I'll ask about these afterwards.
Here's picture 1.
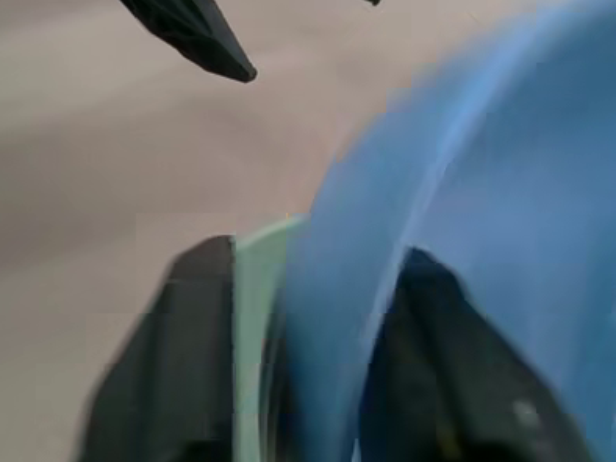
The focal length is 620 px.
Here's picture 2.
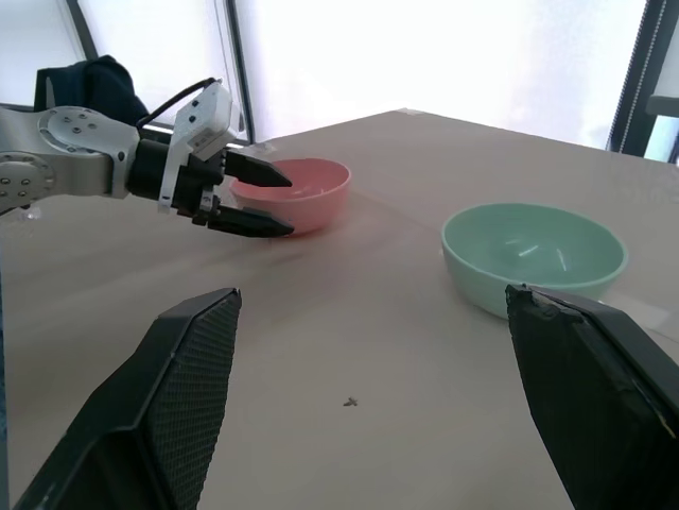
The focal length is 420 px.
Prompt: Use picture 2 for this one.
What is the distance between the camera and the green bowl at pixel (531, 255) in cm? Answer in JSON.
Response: {"result_cm": 36.1}

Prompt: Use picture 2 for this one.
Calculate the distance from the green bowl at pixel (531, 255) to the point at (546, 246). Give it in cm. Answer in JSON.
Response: {"result_cm": 1.4}

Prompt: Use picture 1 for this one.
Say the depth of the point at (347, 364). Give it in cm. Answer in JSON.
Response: {"result_cm": 6.6}

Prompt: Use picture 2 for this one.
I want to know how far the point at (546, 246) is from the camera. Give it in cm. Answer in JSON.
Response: {"result_cm": 35.3}

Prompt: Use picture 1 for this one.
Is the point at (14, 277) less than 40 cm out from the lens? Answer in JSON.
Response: {"result": true}

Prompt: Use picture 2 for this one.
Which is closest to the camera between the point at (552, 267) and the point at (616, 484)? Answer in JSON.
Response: {"result": "point at (616, 484)"}

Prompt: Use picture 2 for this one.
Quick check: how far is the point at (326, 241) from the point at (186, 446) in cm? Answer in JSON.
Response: {"result_cm": 36.0}

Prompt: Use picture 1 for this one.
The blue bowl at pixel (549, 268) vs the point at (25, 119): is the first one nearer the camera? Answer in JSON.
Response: {"result": true}

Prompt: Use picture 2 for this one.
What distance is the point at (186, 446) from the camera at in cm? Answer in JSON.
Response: {"result_cm": 6.8}

